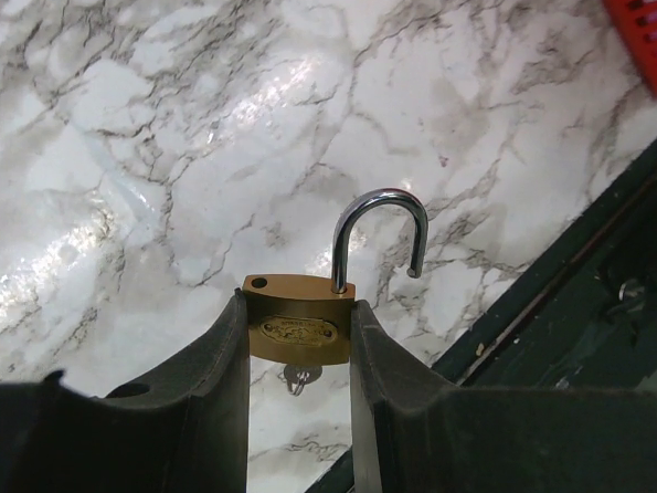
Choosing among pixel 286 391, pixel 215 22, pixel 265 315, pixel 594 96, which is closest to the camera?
pixel 286 391

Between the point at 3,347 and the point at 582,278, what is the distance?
398 mm

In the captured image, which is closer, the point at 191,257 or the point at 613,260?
the point at 191,257

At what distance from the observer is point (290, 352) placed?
0.313 feet

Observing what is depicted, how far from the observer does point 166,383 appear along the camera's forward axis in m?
0.076

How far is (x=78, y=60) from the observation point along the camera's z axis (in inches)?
8.93

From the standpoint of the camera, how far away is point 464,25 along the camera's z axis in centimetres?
30.6

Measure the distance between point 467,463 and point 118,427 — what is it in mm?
26

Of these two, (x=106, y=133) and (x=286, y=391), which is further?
(x=106, y=133)

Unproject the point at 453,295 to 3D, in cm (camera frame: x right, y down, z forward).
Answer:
(8.9, 3.5, 30.9)

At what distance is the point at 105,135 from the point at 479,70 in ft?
0.825

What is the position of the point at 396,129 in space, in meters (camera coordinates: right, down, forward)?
(0.046, -0.078, 0.291)

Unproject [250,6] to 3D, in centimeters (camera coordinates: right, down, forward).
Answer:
(-4.6, -14.2, 25.6)

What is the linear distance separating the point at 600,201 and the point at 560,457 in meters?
0.389

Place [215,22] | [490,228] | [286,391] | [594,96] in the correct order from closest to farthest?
[286,391], [215,22], [490,228], [594,96]

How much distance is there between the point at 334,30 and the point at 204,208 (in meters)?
0.139

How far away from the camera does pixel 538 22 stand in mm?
328

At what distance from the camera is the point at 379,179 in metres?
0.287

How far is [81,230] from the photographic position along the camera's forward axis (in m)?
0.229

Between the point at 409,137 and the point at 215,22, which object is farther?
the point at 409,137

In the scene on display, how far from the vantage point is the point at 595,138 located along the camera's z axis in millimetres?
351

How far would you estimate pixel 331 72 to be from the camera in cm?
27.4

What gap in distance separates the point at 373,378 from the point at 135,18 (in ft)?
0.797
